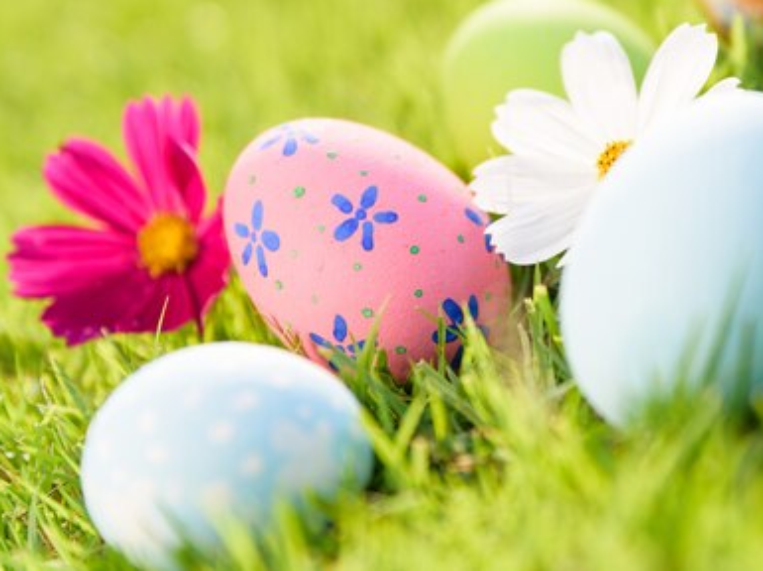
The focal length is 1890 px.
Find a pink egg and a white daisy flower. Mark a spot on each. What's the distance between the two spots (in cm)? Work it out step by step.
Pink egg: pixel (361, 244), depth: about 35.2 cm
White daisy flower: pixel (581, 135), depth: about 36.9 cm
Offset in the image plane: about 4.6 cm
Depth offset = 36.9 - 35.2 = 1.7 cm
Straight-line distance = sqrt(offset in the image plane^2 + depth offset^2) = sqrt(4.6^2 + 1.7^2) = 4.9 cm
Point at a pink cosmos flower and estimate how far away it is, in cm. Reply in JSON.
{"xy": [127, 232], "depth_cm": 39.4}
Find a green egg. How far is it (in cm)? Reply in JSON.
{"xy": [520, 56], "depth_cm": 41.0}
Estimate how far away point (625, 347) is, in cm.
30.6
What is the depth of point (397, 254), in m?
0.353
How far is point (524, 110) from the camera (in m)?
0.370
